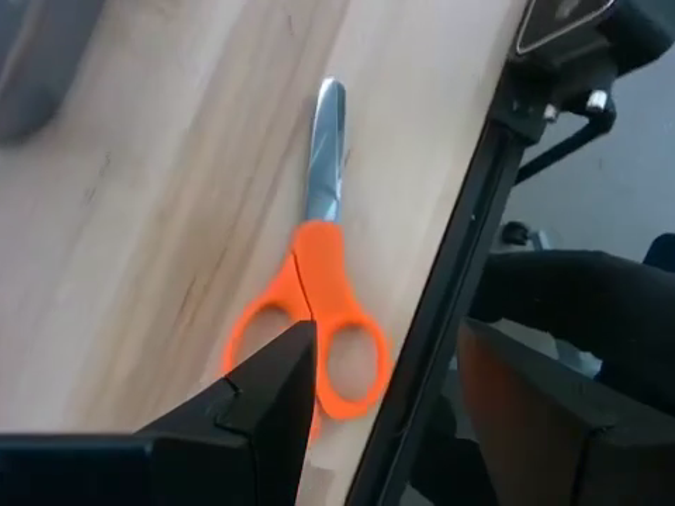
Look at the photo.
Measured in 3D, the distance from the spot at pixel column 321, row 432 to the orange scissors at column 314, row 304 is 5 cm.
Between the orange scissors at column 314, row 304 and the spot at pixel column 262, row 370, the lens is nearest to the spot at pixel column 262, row 370.
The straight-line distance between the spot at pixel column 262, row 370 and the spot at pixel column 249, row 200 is 9 cm.
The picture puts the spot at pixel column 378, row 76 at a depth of 16 cm.
